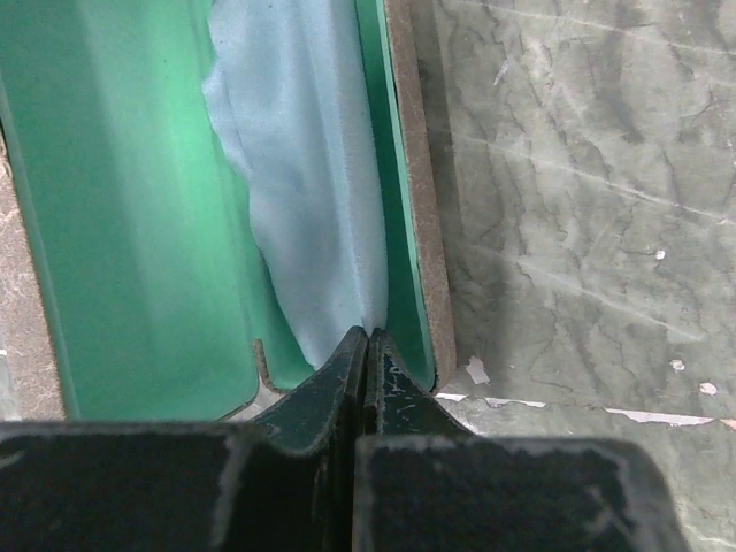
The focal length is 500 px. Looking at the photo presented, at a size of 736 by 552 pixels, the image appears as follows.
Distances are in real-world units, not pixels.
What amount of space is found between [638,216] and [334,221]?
0.083m

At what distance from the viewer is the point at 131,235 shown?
0.136 meters

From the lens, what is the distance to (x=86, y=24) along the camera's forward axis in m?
0.130

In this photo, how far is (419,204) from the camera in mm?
141

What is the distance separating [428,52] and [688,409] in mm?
121

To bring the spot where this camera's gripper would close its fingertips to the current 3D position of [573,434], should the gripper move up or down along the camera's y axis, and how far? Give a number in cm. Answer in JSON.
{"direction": "down", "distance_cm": 2.7}

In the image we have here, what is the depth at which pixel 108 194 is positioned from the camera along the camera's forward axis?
0.429 ft

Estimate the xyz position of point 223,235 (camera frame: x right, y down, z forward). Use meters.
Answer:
(-0.046, -0.013, 0.161)

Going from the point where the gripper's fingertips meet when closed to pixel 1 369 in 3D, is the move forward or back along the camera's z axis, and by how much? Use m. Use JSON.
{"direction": "forward", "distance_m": 0.137}

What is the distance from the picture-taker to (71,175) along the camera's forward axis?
12.1 cm

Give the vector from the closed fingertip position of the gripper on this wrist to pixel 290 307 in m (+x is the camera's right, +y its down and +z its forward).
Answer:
(-0.026, -0.008, 0.010)

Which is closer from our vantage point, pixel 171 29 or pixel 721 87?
pixel 721 87

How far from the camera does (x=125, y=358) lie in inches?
5.16

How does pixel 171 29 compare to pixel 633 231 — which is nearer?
pixel 633 231

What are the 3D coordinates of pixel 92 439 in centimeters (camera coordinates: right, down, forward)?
(-1.9, 1.1, 3.4)

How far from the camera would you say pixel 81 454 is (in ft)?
0.110

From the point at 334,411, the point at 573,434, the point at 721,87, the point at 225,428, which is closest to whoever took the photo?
the point at 225,428

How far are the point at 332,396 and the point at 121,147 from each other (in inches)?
3.67

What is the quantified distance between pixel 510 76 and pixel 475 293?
0.061 metres

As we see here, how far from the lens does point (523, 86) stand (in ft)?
0.433

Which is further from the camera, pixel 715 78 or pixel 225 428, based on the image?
pixel 715 78

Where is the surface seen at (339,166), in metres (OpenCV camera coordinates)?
(-0.008, -0.031, 0.140)

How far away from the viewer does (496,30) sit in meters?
0.133

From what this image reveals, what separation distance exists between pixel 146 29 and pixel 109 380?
98 mm

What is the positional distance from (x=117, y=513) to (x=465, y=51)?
139mm

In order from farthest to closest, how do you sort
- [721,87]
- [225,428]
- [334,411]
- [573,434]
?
[573,434] → [721,87] → [334,411] → [225,428]

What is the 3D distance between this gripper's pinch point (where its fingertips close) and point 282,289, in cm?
3.3
